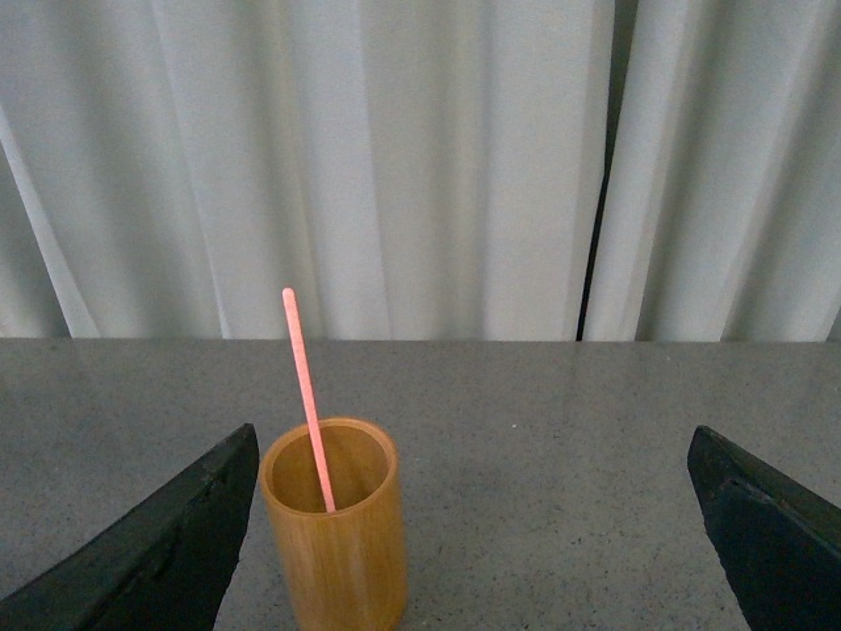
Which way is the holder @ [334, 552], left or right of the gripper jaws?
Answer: Should be left.
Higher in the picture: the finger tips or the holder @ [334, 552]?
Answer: In the picture, the finger tips appear higher than the holder @ [334, 552].
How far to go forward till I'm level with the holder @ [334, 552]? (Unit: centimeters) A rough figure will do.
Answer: Estimated 10 cm.
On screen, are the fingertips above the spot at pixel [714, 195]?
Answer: No.
